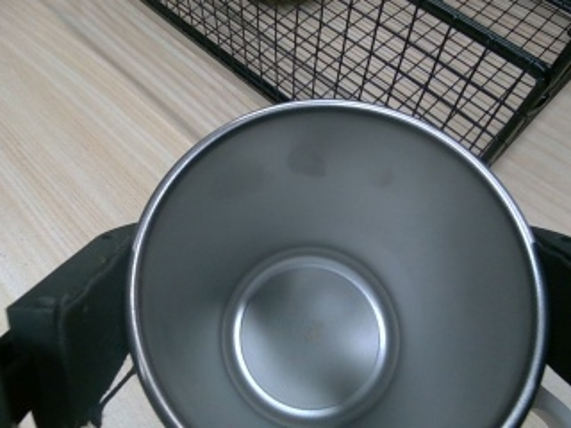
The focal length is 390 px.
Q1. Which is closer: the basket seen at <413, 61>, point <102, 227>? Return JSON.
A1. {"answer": "point <102, 227>"}

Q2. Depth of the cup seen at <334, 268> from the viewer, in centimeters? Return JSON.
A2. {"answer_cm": 11.9}

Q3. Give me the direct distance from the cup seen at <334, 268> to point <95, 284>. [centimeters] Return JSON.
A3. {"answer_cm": 7.1}

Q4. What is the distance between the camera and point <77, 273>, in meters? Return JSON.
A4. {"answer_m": 0.066}

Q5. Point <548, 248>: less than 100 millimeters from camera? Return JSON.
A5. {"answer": true}

